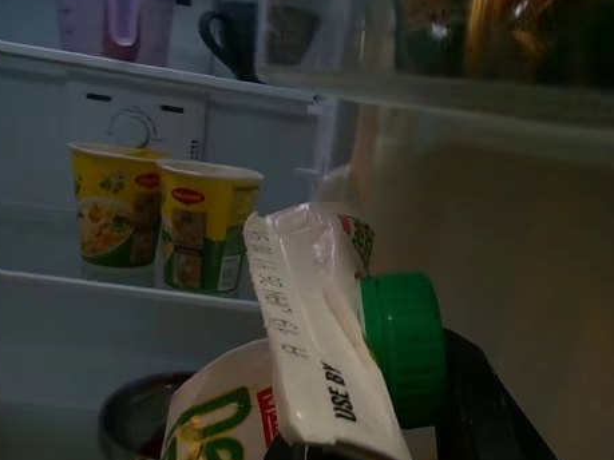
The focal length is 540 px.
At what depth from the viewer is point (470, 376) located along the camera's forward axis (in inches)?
3.01

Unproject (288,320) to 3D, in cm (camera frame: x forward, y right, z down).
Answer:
(7.8, -0.3, 1.3)

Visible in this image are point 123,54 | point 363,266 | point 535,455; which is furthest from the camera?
point 123,54

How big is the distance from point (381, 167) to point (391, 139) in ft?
0.038

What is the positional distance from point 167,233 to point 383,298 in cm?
38.5

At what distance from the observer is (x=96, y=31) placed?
0.444 metres

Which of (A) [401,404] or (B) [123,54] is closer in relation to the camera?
(A) [401,404]

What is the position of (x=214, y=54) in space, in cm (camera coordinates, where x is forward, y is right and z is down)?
(46.6, -7.7, -14.8)

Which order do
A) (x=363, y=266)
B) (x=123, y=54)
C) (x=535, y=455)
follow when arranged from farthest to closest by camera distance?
(x=123, y=54) → (x=363, y=266) → (x=535, y=455)

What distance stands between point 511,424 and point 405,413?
1.6 cm

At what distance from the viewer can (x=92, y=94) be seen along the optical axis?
667 millimetres

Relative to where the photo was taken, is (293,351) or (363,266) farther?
(363,266)

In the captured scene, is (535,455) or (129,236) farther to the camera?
(129,236)

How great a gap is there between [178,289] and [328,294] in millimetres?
387

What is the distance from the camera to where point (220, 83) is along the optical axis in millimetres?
426

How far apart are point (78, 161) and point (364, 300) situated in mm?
442

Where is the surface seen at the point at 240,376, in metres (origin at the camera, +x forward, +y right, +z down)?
(0.125, -0.016, 0.035)

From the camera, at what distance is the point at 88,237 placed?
1.585ft

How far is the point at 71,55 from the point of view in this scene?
416mm

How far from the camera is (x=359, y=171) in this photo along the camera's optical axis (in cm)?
21.5

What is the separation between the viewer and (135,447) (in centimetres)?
52.0

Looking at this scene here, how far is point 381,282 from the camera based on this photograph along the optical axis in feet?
0.298

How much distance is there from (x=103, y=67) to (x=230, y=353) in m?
0.354
